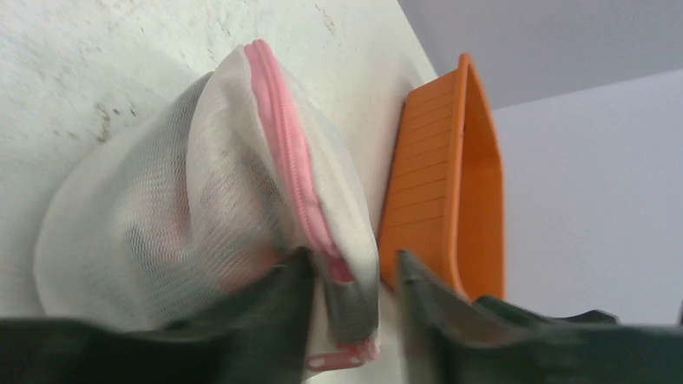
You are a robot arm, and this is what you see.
If the bag at (220, 186) must leave the photo by the nearest side, which way does it travel, right or left?
Left
If this photo were flipped horizontally, which side would the bag at (220, 186) be on, left or right?
Right
